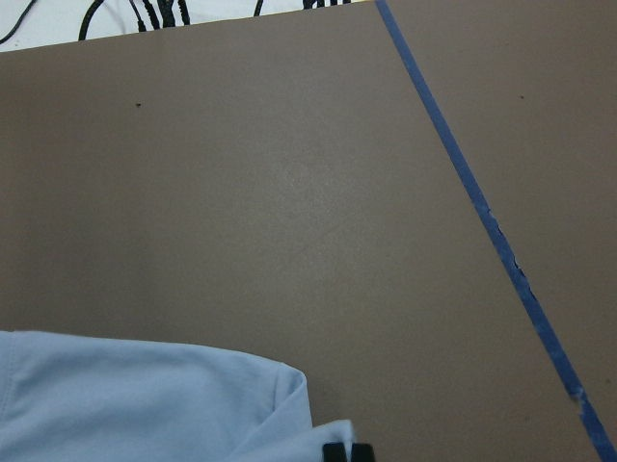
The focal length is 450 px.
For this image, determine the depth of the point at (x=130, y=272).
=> 26.9 cm
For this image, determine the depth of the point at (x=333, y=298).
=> 26.8 cm
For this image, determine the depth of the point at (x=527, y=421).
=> 24.1 cm
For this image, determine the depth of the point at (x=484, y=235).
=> 29.4 cm
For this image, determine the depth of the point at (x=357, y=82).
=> 35.3 cm
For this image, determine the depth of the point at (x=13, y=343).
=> 24.5 cm
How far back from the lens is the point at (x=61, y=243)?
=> 27.5 cm
